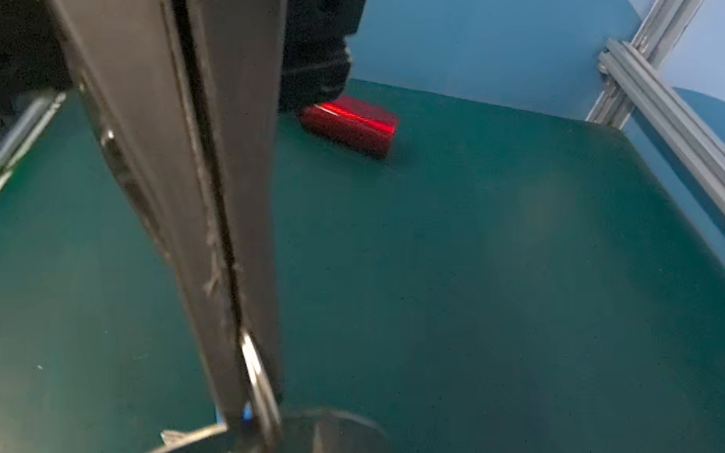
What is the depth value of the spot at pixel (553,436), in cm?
42.2
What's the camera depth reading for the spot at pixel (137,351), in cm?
36.0
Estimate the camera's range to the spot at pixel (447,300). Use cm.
47.8
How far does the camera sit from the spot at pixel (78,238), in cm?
40.2
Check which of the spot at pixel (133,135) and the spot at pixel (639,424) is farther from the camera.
spot at pixel (639,424)
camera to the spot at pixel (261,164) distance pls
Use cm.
8.4
